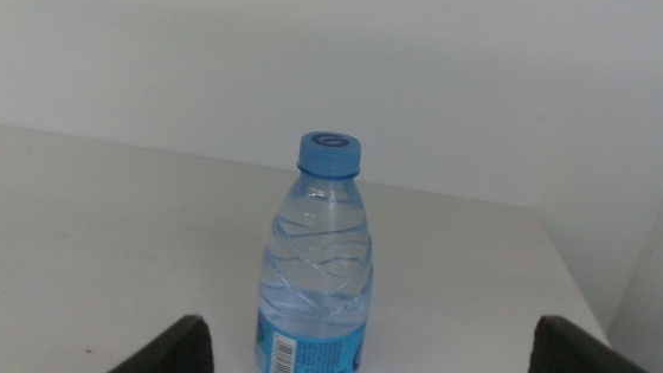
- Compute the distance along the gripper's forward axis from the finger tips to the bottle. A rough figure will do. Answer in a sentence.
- The approach-axis offset between the TCP and the bottle is 147 mm.
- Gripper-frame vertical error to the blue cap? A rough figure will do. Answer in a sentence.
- Looking through the wrist camera, the vertical separation between the gripper's forward line and the blue cap is 5 mm up.
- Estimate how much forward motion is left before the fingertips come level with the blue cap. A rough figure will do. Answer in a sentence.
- The approach depth from the fingertips to the blue cap is about 160 mm.
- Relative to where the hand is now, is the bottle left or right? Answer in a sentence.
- Compared with the jaws, the bottle is off to the left.
